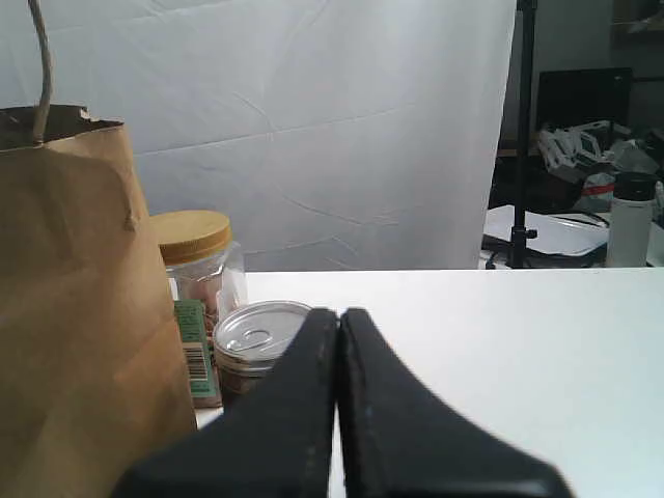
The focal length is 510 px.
<question>Lateral shift needed to align the end effector with the tan lid near (193, 236)?</question>
<answer>left: 4.5in</answer>
<question>How far forward is the tan lid near (193, 236), measured from the fingertips along where the gripper points?</question>
<answer>12.0in</answer>
